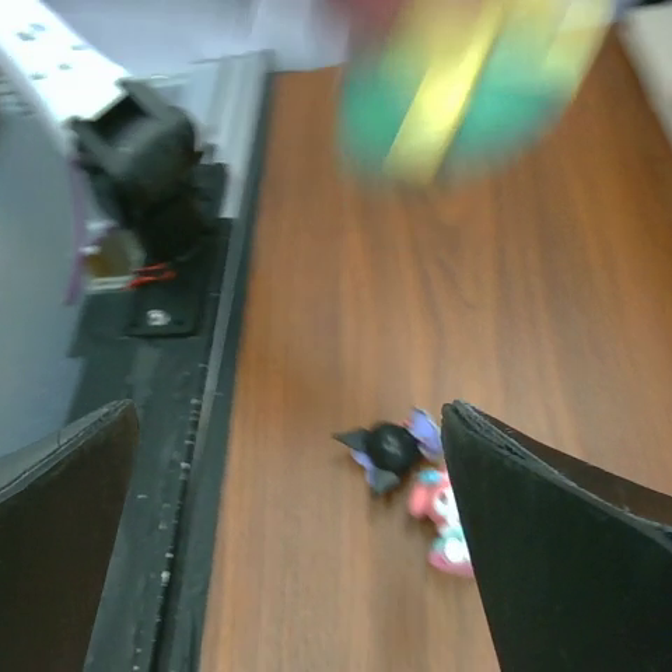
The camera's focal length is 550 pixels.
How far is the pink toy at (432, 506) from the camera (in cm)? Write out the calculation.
Physical size ≈ 5.9 cm
Opposite edges: (423, 470), (450, 573)
Apparent size = sqrt((450 - 423)^2 + (573 - 470)^2) = 106 px
Depth = focal length * physical size / apparent size = 550 * 5.9 / 106 = 30.6 cm
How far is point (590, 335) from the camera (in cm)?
38.2
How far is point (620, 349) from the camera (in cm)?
37.2
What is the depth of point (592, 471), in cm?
9.4
